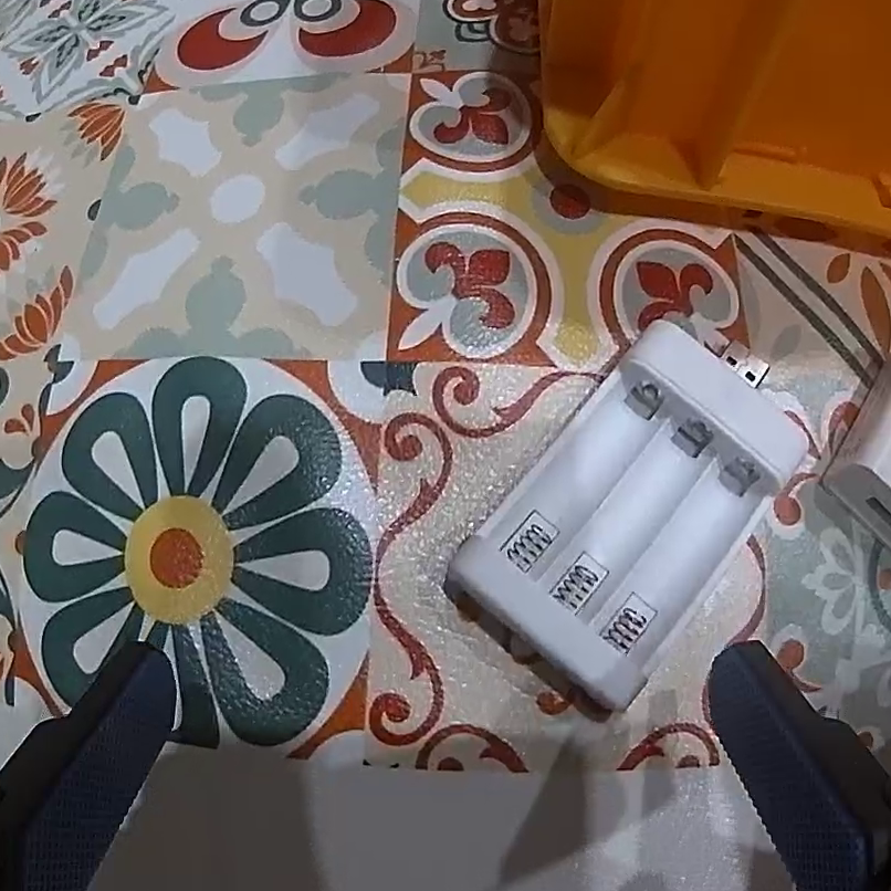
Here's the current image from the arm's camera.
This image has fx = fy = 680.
<question>Which side of the white battery charger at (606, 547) would you tap to send it away from the middle of the picture, left or right? Return JSON.</question>
<answer>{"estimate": "left"}</answer>
<question>Would the right arm have the shorter reach to the white battery charger, if arms stood at the photo's left and right edges? Return JSON.</question>
<answer>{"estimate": "yes"}</answer>
